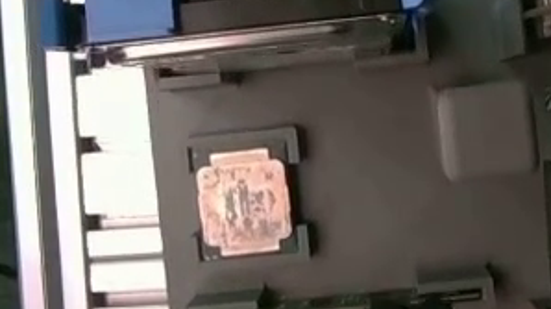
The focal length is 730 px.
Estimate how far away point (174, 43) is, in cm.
21.8
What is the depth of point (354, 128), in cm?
36.0
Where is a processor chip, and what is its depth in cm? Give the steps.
Location: (244, 206)
Edges: (239, 152), (249, 254)
Size in pixels = √((249 - 239)² + (254 - 152)²) = 102 px
Real size ≈ 4.9 cm
Depth = focal length × real size / size in pixels = 730 × 4.9 / 102 = 35.1 cm
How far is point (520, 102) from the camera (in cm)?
22.2
